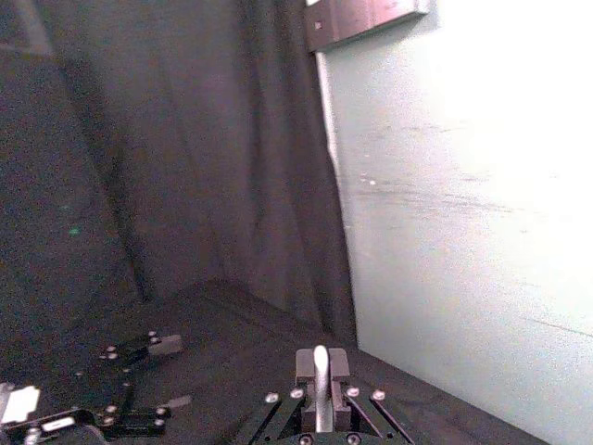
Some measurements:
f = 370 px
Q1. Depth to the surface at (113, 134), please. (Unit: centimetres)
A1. 71.1 cm

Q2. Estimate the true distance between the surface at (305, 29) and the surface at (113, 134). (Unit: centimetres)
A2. 45.9 cm

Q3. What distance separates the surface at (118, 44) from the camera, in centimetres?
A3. 68.4 cm

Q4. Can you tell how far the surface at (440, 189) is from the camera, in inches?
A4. 27.5 in

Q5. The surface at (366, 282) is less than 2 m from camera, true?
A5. yep

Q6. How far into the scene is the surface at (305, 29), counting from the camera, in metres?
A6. 0.789 m

